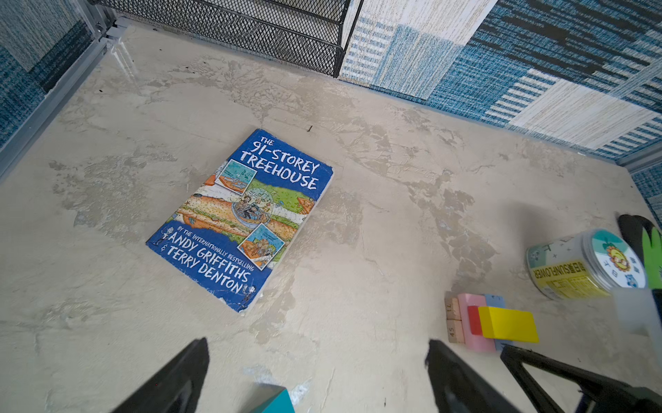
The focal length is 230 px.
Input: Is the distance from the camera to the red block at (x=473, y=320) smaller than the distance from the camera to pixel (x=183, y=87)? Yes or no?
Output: yes
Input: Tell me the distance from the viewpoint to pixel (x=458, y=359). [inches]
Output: 2.9
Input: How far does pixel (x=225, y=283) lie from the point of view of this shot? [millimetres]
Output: 236
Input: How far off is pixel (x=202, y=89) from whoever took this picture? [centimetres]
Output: 37.4
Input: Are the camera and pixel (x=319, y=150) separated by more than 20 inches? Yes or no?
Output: no
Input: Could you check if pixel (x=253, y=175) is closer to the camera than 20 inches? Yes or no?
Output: yes
